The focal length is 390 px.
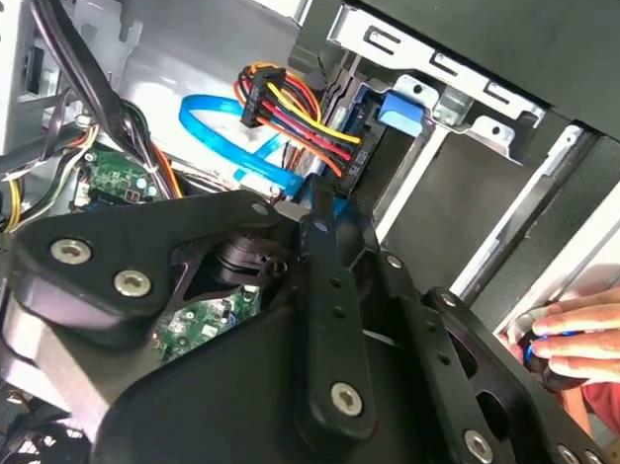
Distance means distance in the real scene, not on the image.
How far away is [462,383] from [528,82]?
106mm

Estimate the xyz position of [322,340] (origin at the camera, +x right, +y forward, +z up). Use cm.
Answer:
(0.2, 7.2, -2.0)

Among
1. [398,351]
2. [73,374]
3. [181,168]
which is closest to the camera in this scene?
[73,374]

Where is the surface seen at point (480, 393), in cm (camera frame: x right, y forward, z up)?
(4.4, 10.0, -4.1)

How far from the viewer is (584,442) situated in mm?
83

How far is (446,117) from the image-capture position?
15.3 centimetres

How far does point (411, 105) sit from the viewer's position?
151 mm

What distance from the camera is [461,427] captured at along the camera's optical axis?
6.7 cm

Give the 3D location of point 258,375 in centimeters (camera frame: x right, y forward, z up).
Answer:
(-0.9, 6.8, -2.5)

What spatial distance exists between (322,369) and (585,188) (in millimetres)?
136

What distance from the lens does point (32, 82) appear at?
0.924 feet

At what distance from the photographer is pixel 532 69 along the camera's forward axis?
12.9cm

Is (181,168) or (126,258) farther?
(181,168)

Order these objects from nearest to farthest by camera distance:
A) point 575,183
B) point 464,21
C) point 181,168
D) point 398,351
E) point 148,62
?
point 398,351
point 464,21
point 575,183
point 148,62
point 181,168

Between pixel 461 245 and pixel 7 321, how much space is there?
0.640 ft

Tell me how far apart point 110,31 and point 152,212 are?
0.195 m

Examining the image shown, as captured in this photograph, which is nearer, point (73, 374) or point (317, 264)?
point (73, 374)

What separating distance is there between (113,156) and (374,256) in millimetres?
256

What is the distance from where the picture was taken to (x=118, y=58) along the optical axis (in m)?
0.229

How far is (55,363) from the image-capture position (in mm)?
65

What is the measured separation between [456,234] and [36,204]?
1.027 feet

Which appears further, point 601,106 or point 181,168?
point 181,168

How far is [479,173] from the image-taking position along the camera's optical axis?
22.2cm
